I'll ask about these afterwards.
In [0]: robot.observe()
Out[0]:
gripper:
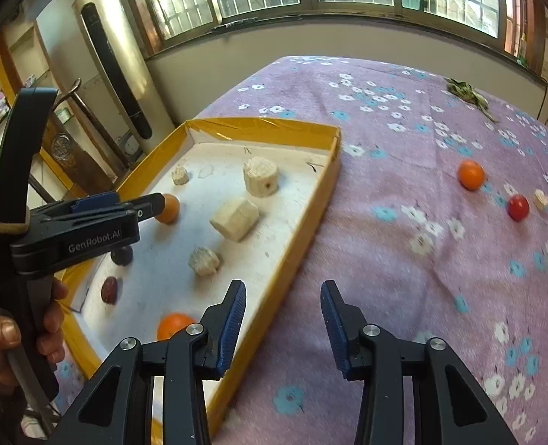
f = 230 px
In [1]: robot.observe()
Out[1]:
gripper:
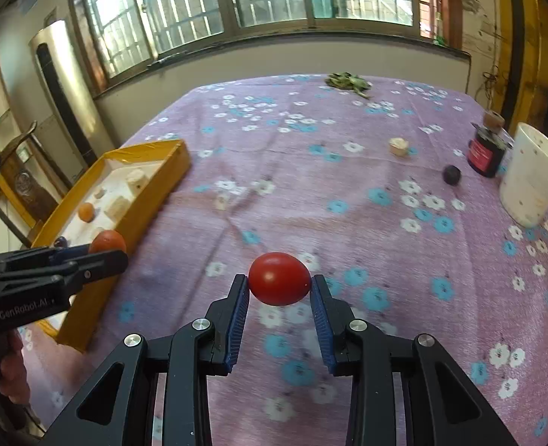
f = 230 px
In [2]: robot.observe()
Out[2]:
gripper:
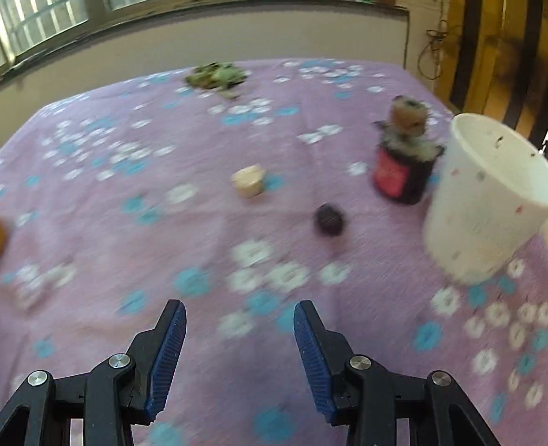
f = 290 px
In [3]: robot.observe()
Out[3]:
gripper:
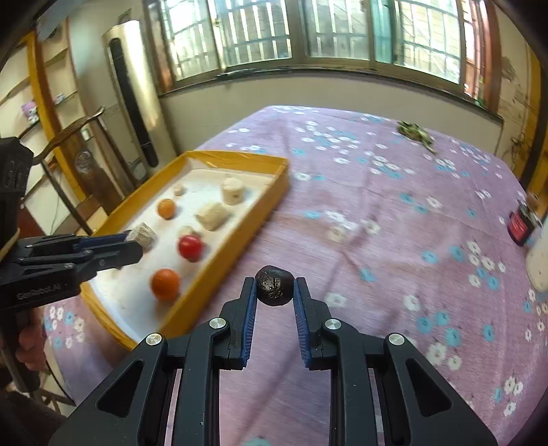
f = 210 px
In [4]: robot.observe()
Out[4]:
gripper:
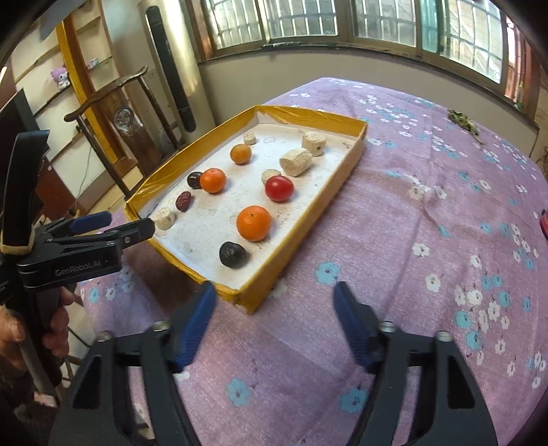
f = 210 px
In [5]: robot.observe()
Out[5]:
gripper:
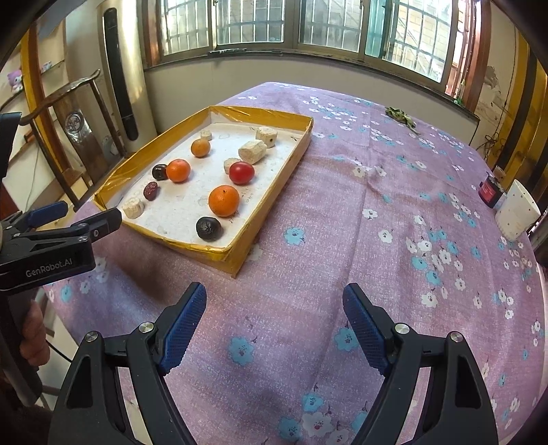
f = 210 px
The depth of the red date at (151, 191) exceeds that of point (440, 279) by 6 cm.
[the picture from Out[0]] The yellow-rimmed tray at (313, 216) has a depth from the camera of 18 cm.
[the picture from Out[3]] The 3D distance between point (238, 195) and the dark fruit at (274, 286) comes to 20 cm.
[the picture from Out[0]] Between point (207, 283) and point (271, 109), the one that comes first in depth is point (207, 283).
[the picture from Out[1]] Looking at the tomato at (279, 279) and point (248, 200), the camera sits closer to the tomato at (279, 279).
